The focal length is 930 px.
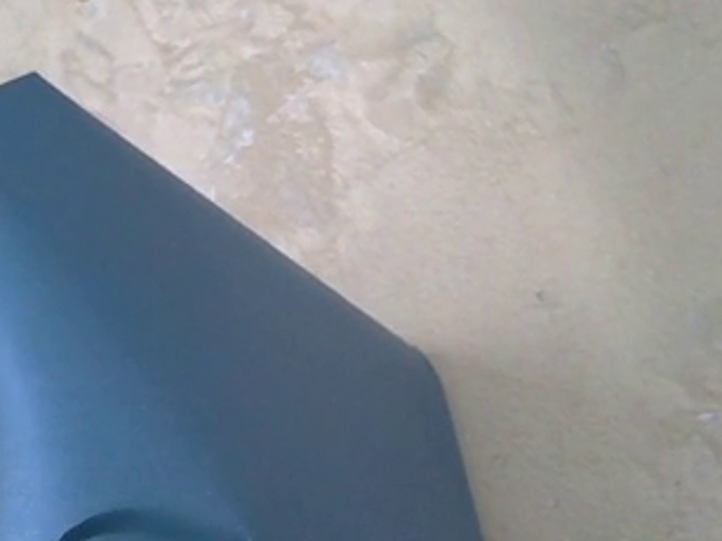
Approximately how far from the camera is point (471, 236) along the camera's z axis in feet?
0.835

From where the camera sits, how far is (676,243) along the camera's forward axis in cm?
23.4

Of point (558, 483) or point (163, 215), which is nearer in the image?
point (163, 215)

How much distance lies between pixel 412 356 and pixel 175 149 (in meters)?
0.119

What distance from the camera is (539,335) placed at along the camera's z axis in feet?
0.782

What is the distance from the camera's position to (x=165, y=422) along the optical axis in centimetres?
10.1

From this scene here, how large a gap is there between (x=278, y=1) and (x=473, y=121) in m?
0.086

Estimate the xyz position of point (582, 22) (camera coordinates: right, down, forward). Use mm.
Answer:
(60, -67, 265)

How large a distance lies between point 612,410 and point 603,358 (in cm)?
1.3

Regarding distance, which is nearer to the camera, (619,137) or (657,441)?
(657,441)

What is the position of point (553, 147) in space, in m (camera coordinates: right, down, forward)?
(0.050, -0.032, 0.255)

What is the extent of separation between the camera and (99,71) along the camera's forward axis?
330mm

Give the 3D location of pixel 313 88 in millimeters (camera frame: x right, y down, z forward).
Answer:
(-15, -56, 292)

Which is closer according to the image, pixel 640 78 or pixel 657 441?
pixel 657 441

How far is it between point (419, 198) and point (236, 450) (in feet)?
0.536

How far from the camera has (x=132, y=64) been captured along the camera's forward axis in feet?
1.066

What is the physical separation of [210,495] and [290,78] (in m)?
0.215

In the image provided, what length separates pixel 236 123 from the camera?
0.979 feet

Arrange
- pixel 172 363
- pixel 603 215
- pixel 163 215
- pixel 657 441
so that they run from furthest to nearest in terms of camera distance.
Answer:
pixel 603 215
pixel 657 441
pixel 163 215
pixel 172 363

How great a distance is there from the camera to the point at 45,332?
101 mm

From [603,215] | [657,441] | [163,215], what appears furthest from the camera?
[603,215]

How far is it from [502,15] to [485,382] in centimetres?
10.8

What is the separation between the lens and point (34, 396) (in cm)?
9.7
